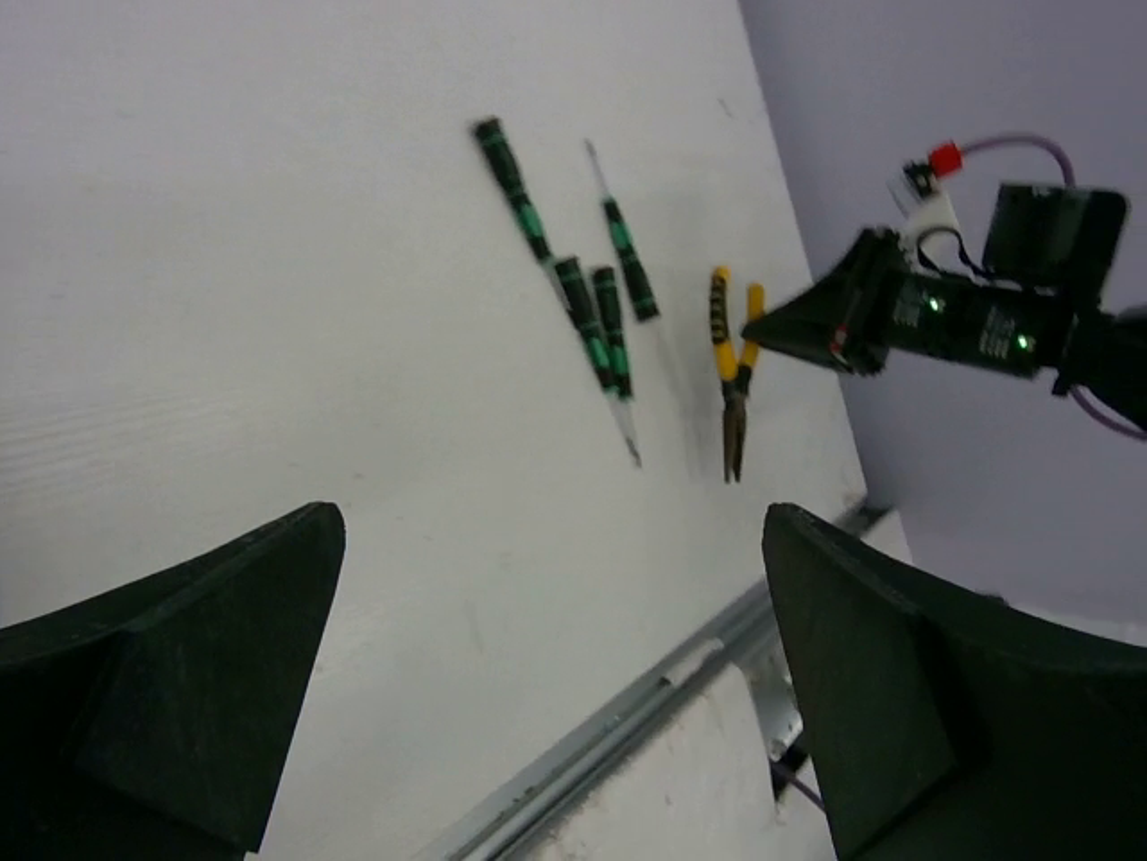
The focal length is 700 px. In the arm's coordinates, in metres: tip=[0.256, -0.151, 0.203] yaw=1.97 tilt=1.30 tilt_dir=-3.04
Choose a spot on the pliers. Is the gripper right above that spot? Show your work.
Pliers: pixel (735, 372)
Spot straight below the gripper: (204, 581)
Offset right in the picture ≈ 0.347 m
Offset up in the picture ≈ 0.178 m
Picture right, in the arm's axes = (cos(yaw), sin(yaw)) = (cos(1.97), sin(1.97)) = (-0.389, 0.921)
Picture up, in the arm's axes = (-sin(yaw), cos(yaw)) = (-0.921, -0.389)
Move = offset right · picture right + offset up · picture up = 0.347 · (-0.389, 0.921) + 0.178 · (-0.921, -0.389) = (-0.299, 0.250) m
New position = tip + move = (0.256, -0.151) + (-0.299, 0.250) = (-0.043, 0.099) m
Length of the move = √((-0.299)² + 0.250²) = 0.390 m
Lined up (within 0.02 m)? 0.390 ≥ 0.02, so no
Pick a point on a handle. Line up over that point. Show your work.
Handle: pixel (603, 278)
Spot straight below the gripper: (204, 581)
Offset right in the picture ≈ 0.229 m
Offset up in the picture ≈ 0.225 m
Picture right, in the arm's axes = (cos(yaw), sin(yaw)) = (cos(1.97), sin(1.97)) = (-0.389, 0.921)
Picture up, in the arm's axes = (-sin(yaw), cos(yaw)) = (-0.921, -0.389)
Move = offset right · picture right + offset up · picture up = 0.229 · (-0.389, 0.921) + 0.225 · (-0.921, -0.389) = (-0.296, 0.123) m
New position = tip + move = (0.256, -0.151) + (-0.296, 0.123) = (-0.040, -0.028) m
Length of the move = √((-0.296)² + 0.123²) = 0.321 m
Lined up before moving (within 0.02 m)? 0.321 ≥ 0.02, so no
